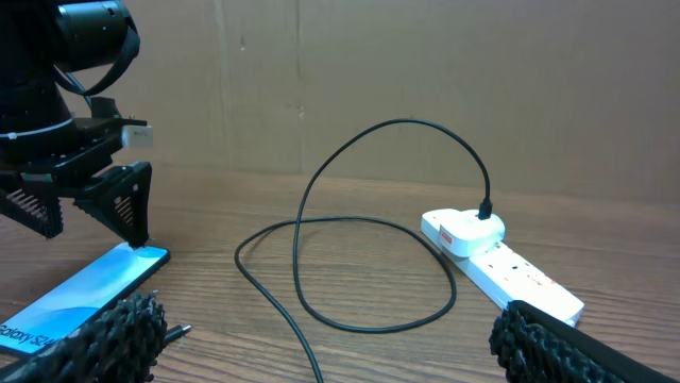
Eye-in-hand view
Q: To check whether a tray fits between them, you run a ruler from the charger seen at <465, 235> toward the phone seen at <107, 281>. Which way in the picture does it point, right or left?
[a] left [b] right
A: a
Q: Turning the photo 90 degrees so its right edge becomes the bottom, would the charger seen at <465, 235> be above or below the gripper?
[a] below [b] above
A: a
